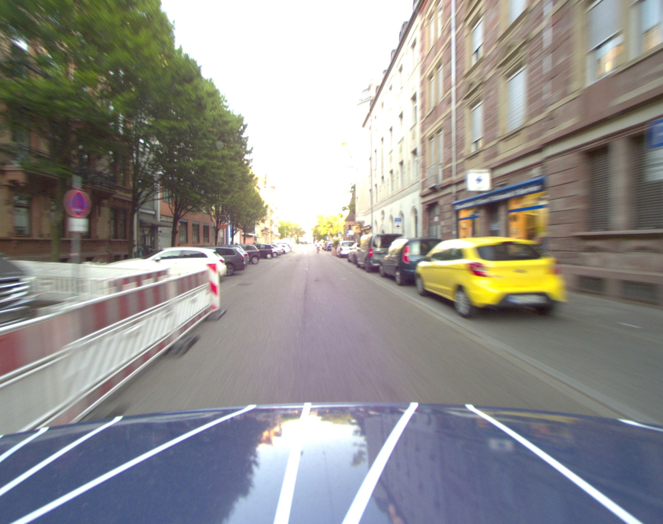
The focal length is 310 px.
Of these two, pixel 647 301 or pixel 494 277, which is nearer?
pixel 494 277

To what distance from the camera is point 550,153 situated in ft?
29.5

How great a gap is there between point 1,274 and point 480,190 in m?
13.3

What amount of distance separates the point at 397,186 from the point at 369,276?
1227cm

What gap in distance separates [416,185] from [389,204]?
23.0 ft

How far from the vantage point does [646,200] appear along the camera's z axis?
6863 millimetres

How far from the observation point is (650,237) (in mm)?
6790

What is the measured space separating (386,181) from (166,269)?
70.5 feet

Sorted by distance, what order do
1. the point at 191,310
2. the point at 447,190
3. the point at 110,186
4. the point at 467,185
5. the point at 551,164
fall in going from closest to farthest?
the point at 191,310 < the point at 551,164 < the point at 467,185 < the point at 447,190 < the point at 110,186

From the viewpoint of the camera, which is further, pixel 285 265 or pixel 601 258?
pixel 285 265

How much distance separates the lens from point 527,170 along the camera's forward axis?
33.0ft

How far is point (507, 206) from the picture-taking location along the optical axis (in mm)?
11268

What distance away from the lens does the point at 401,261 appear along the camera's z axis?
34.0 ft

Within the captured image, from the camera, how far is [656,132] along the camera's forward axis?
15.0 ft

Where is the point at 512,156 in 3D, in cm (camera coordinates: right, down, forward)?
(592, -353, 1077)

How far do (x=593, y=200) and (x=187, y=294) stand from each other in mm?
9444

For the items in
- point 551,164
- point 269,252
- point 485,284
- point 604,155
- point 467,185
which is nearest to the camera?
point 485,284

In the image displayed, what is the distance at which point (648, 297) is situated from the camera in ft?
22.0

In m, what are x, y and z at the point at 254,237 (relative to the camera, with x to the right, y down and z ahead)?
(-18.14, -5.82, 71.33)

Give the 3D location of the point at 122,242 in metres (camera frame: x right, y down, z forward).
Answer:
(-14.71, -1.37, 20.96)

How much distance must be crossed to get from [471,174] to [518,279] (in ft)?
24.1

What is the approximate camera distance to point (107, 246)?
63.2ft

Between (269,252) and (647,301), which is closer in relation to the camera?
(647,301)
